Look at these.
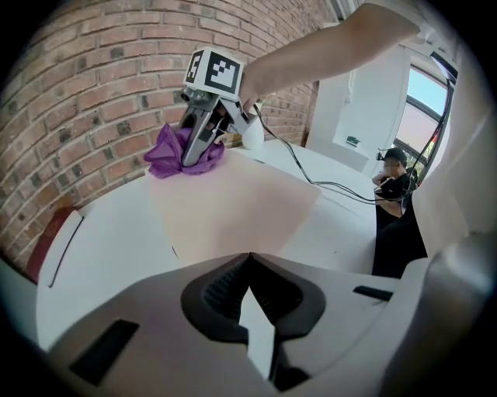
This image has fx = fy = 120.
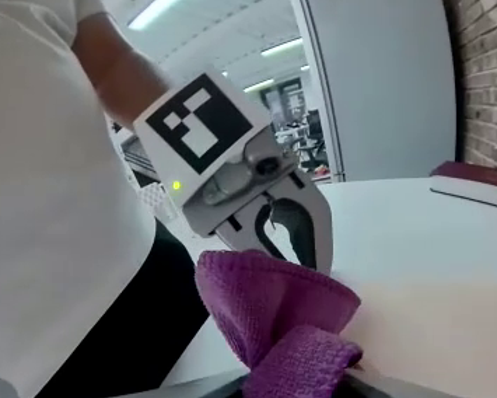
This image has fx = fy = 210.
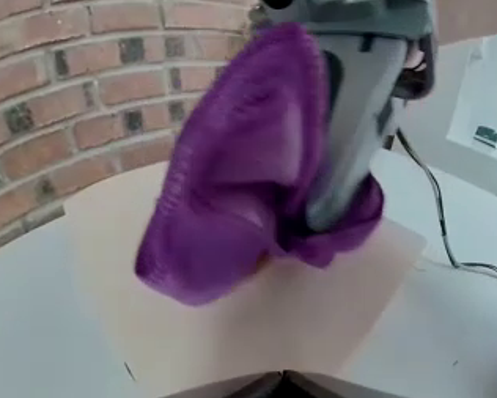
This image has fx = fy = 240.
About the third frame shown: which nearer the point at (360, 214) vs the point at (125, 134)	point at (360, 214)
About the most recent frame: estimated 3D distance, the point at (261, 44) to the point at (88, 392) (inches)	9.6
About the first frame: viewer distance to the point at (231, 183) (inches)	8.0
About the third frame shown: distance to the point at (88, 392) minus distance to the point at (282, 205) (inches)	0.9
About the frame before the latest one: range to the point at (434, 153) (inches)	28.0
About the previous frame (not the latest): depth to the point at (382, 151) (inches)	32.8
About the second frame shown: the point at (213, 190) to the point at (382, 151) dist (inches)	36.0
